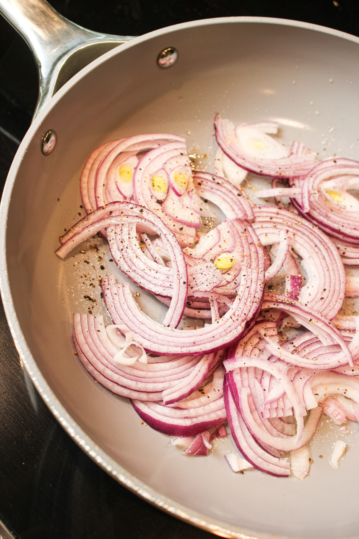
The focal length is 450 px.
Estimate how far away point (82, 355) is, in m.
0.201
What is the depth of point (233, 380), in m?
0.203
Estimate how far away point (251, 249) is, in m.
0.230
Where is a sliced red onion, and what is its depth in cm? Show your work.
Pixel: (186, 338)
Edge pixels: (113, 322), (257, 314)
Size in the image = sqrt((257 - 113)**2 + (322 - 314)**2) = 144 px
Physical size ~ 6.5 cm
Depth = focal length * physical size / size in the image = 450 * 6.5 / 144 = 20.3 cm
